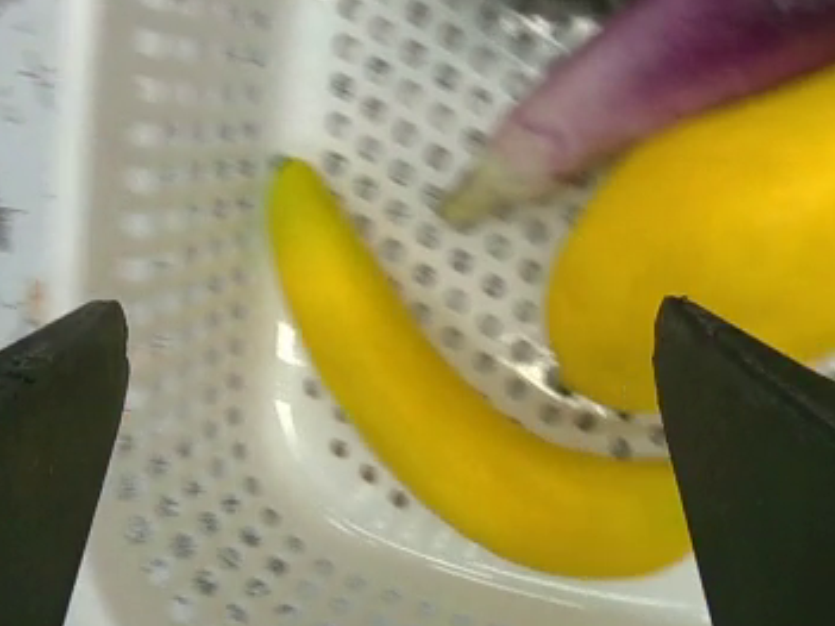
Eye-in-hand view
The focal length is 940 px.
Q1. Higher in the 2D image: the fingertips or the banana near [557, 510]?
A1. In the 2D image, the fingertips appear higher than the banana near [557, 510].

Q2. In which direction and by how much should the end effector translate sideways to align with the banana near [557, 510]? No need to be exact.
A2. Something like 0.04 meters right.

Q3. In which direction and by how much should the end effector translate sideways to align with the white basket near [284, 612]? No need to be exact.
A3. Something like 0.03 meters left.

